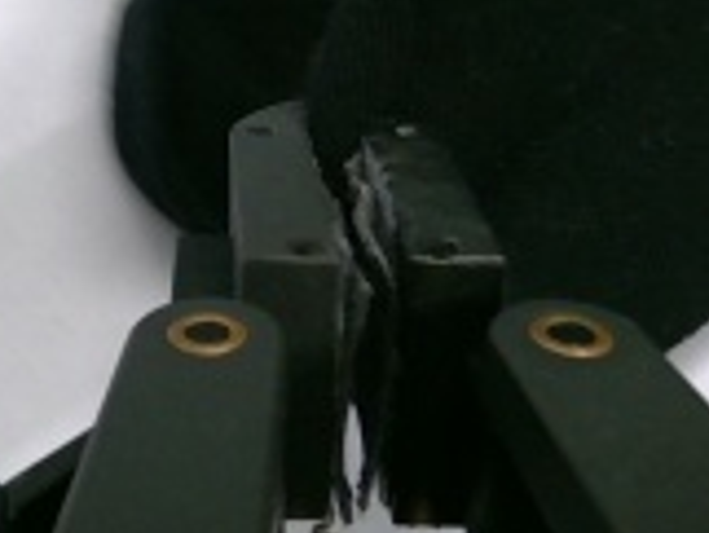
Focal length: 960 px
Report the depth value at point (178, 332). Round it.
7 centimetres.
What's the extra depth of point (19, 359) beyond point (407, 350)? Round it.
It's 4 centimetres deeper.
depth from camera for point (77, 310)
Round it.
It's 13 centimetres away.
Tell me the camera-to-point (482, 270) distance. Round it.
About 8 centimetres from the camera.
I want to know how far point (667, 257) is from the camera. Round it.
It's roughly 14 centimetres from the lens.
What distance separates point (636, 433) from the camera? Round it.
Around 7 centimetres.
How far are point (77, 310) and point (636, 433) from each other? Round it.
The distance is about 8 centimetres.
